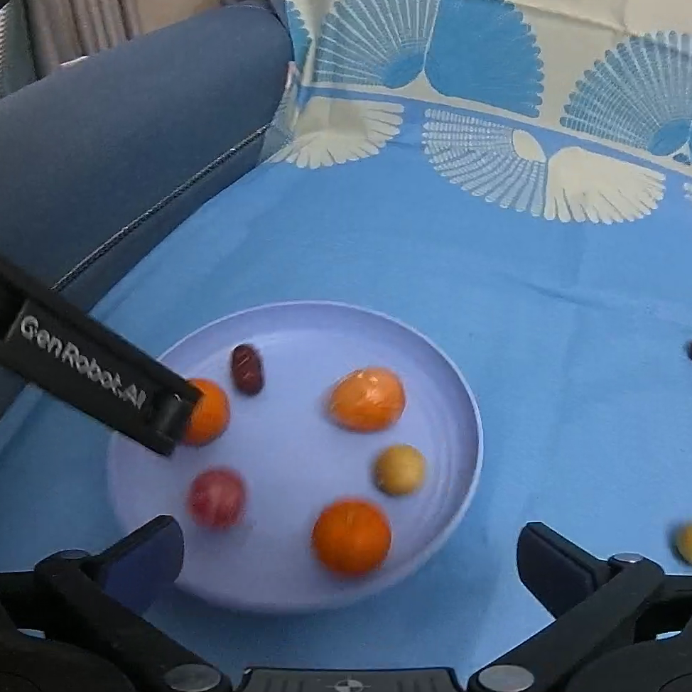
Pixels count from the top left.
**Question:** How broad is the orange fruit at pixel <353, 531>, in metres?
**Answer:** 0.036

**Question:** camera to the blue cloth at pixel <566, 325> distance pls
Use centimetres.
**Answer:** 35.0

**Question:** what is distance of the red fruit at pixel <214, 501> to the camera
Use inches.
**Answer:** 9.7

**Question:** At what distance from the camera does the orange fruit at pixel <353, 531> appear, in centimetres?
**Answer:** 23.1

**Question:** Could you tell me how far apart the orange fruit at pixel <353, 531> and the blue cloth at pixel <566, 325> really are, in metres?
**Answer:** 0.221

